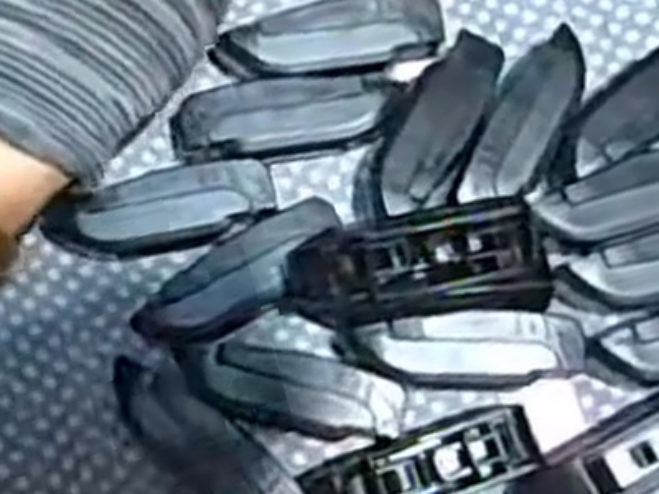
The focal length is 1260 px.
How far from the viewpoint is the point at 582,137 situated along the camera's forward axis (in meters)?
0.312

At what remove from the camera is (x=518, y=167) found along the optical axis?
30.9 centimetres

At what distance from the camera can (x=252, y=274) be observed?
0.983 feet

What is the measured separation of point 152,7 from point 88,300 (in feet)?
0.267

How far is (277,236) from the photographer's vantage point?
300 millimetres

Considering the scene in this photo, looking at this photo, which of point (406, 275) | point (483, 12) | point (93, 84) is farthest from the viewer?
point (483, 12)

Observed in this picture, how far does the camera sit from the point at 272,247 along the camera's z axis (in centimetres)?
29.9

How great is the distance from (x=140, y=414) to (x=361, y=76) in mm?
100

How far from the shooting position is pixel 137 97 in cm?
27.2

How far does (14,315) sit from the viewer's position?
30.9 cm

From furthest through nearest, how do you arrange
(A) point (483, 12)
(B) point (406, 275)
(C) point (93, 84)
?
1. (A) point (483, 12)
2. (B) point (406, 275)
3. (C) point (93, 84)

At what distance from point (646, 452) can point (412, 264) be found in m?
0.069

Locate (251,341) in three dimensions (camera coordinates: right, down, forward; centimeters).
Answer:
(-1.9, 2.3, 30.8)

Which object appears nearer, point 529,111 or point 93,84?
point 93,84

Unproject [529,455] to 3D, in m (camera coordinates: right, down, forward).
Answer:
(0.046, 0.048, 0.299)

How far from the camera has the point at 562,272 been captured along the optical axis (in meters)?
0.309

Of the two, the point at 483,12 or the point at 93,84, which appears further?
the point at 483,12

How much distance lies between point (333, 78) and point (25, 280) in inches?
3.64

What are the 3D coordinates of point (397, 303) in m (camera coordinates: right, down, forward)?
(0.016, 0.013, 0.299)

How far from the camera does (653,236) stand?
0.311 m

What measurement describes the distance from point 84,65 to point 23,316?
78 millimetres

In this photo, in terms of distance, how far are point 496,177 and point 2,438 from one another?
13.6cm
